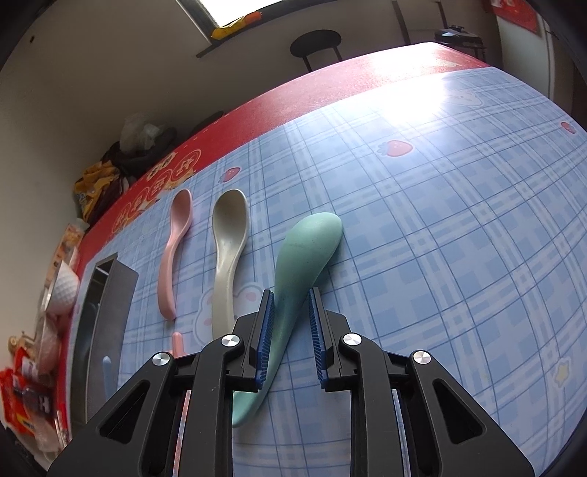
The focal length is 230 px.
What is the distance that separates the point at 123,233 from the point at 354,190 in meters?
0.409

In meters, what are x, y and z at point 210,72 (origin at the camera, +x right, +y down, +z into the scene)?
(-0.383, -0.831, 0.823)

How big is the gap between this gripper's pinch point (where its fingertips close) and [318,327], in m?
0.043

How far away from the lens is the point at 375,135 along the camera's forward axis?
0.182m

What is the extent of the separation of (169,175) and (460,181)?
43.3 cm

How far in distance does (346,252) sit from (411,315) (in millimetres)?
55

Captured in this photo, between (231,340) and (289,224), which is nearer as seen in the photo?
(231,340)

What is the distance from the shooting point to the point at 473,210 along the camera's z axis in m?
0.109

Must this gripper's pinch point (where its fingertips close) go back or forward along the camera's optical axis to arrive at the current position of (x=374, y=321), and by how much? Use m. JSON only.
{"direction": "back", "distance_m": 0.021}

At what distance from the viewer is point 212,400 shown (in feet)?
0.164

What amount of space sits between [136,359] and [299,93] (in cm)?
42.9

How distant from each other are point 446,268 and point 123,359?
0.303m

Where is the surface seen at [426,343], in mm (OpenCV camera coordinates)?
(68, 49, 89)

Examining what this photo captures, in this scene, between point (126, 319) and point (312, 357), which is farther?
point (126, 319)

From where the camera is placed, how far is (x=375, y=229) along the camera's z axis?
0.136 metres

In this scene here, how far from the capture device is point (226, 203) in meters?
0.186

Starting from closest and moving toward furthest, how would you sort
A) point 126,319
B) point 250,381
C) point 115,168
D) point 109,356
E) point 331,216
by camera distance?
point 250,381
point 331,216
point 109,356
point 126,319
point 115,168

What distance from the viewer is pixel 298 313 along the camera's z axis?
0.126 m

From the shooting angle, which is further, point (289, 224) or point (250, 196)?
point (250, 196)

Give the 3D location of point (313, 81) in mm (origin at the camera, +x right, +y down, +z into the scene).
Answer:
(42, -289, 327)

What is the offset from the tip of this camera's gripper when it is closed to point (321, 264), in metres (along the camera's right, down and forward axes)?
(0.017, -0.024, 0.000)

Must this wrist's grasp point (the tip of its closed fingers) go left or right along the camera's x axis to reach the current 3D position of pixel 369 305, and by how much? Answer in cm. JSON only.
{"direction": "right", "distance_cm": 4.2}

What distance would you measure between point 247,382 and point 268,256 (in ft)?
0.343

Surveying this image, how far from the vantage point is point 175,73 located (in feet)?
2.543

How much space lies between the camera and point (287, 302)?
0.124 m

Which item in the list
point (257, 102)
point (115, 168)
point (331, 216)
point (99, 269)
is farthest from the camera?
point (115, 168)

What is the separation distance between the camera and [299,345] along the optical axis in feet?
0.389
